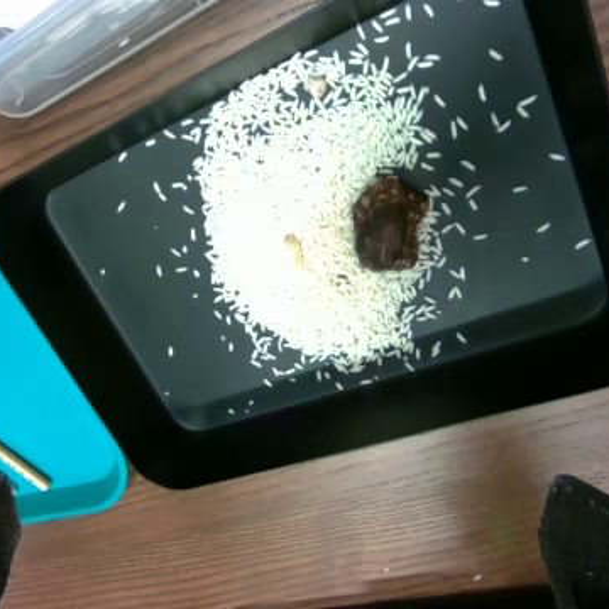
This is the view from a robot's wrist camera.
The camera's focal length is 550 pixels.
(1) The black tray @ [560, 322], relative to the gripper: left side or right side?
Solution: right
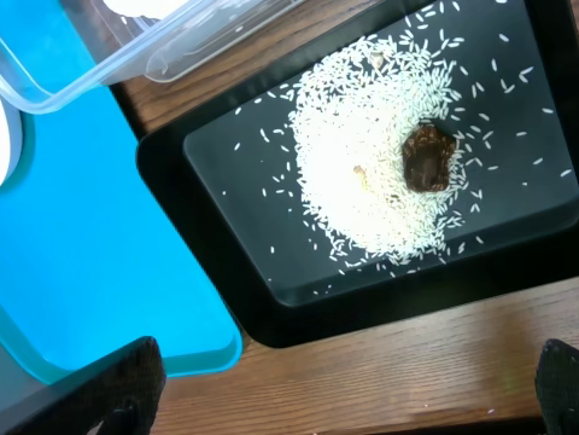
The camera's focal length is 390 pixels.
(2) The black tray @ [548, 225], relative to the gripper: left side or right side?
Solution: right
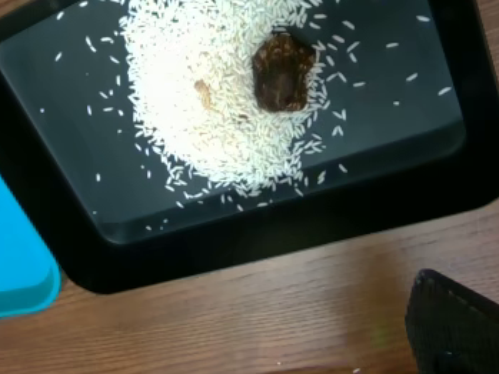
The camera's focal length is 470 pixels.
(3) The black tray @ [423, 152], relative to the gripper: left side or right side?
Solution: right
